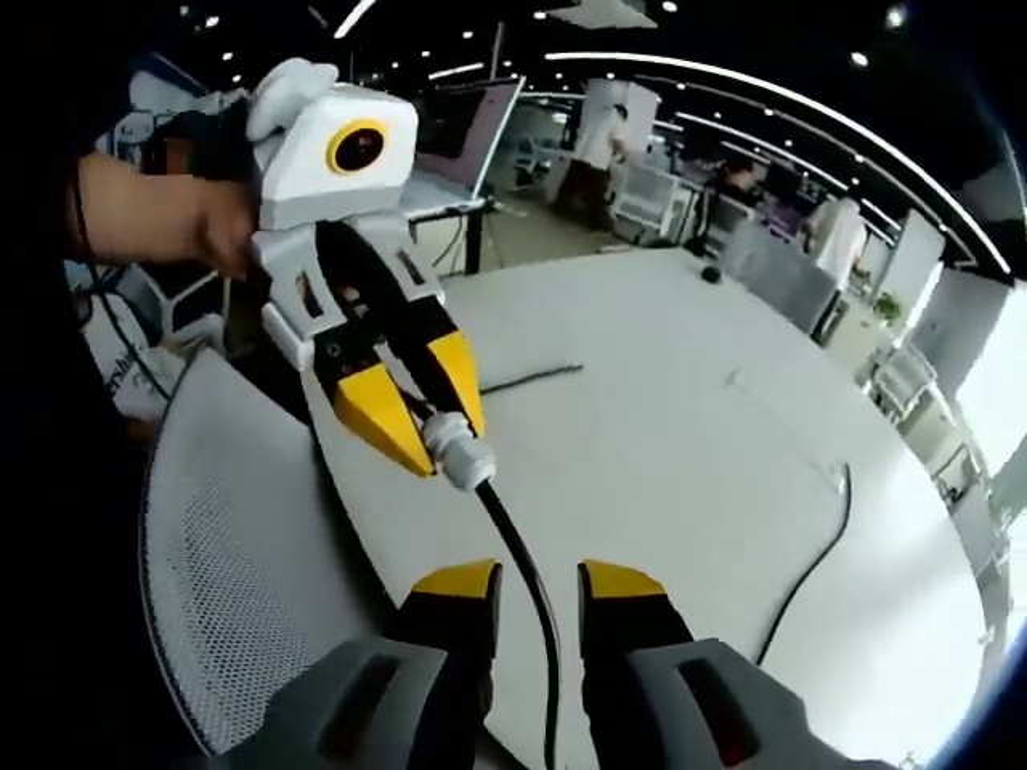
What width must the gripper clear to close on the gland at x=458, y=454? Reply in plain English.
Approximately 19 mm.
